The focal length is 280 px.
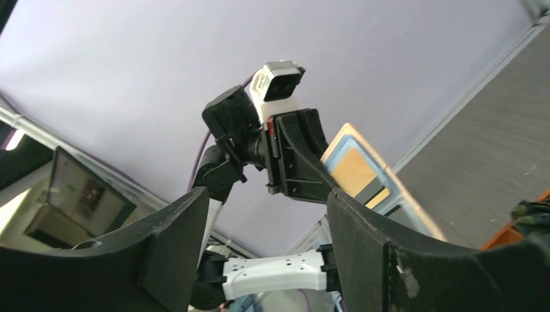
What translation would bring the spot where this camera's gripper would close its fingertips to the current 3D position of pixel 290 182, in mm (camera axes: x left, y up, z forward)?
(-26, -9, 181)

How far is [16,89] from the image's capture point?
2.084 feet

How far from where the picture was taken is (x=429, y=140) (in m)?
0.717

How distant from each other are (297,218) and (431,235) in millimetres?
671

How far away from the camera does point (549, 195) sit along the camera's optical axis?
403mm

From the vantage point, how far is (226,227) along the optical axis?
0.855m

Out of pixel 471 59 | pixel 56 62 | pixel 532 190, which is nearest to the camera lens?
pixel 532 190

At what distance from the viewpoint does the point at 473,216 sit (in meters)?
0.516

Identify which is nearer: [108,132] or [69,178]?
[69,178]

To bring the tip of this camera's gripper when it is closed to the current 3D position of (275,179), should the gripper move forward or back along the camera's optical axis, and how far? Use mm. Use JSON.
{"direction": "forward", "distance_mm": 192}

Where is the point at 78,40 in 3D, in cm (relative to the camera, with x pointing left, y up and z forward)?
(42.6, 26.2, 61.3)

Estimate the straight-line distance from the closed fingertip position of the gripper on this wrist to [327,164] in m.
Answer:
0.163

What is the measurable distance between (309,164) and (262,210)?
569 millimetres

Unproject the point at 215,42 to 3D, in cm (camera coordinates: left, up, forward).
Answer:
(13.1, 27.3, 65.3)

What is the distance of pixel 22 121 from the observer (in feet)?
2.110

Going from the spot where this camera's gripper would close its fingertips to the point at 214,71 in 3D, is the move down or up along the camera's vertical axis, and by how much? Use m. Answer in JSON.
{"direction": "up", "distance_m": 0.229}

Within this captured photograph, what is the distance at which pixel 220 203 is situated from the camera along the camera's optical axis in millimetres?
434

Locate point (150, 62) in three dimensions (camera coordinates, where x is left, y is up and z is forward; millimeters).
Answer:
(281, 226, 649)

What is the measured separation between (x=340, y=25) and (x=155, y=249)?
72.0 cm

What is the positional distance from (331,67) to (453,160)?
35.9 centimetres

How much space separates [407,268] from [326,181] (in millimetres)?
234

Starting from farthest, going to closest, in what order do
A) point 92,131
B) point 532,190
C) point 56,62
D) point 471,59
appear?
point 471,59 → point 92,131 → point 56,62 → point 532,190

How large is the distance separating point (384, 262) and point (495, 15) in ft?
3.049

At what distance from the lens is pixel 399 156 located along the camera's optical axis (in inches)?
33.11

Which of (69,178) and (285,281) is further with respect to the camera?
(69,178)

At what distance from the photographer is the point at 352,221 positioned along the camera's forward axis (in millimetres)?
103

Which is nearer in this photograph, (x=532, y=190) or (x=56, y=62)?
(x=532, y=190)
